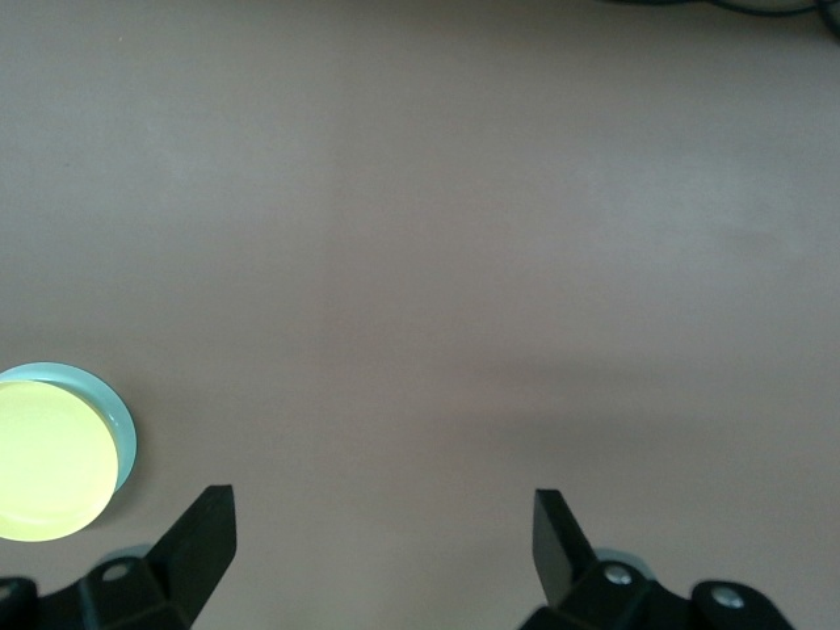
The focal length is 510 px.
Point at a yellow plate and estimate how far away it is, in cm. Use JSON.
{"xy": [59, 465], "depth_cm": 56.2}
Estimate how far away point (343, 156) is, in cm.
55.7
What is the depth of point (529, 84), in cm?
56.2
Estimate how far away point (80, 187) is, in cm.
54.1
